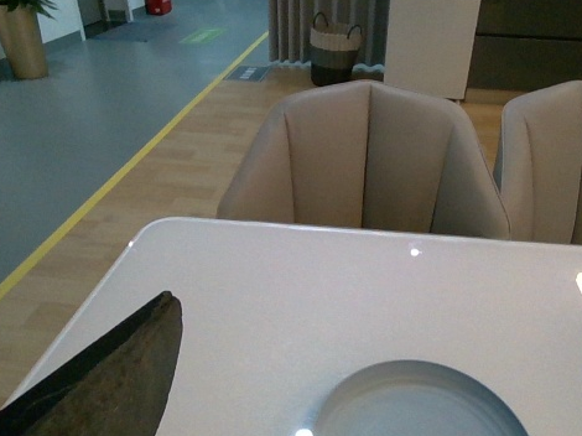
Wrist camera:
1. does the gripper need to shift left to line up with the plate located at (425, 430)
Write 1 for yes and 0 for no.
0
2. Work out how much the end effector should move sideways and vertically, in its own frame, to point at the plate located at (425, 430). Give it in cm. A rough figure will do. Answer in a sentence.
Aligning the claw with the plate located at (425, 430) in gripper coordinates takes 7 cm right and 34 cm down.
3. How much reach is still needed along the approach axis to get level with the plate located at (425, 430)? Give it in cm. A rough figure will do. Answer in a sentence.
The gripper's remaining advance to be level with the plate located at (425, 430) is 22 cm.
